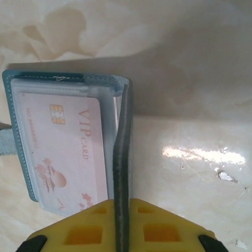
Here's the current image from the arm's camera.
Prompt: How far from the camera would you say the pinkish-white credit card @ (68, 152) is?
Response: 13.2 cm from the camera.

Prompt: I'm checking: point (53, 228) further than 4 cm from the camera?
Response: yes

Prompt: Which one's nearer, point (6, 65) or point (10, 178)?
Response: The nearer one is point (6, 65).

